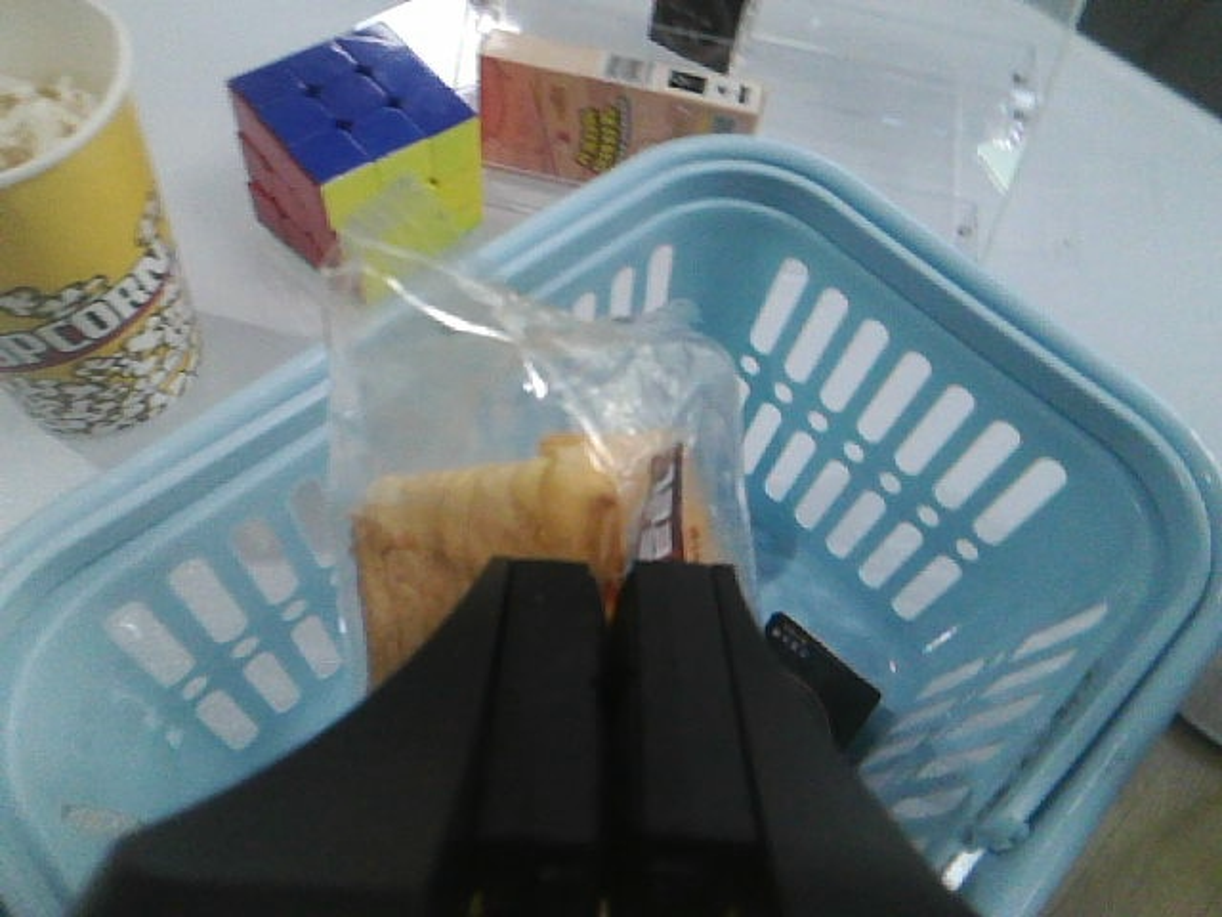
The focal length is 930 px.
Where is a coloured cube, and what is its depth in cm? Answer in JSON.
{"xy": [346, 119], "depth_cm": 44.7}
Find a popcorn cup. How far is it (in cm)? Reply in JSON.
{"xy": [100, 333], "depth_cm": 38.9}
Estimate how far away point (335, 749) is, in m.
0.076
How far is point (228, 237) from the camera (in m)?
0.519
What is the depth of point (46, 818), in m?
0.219
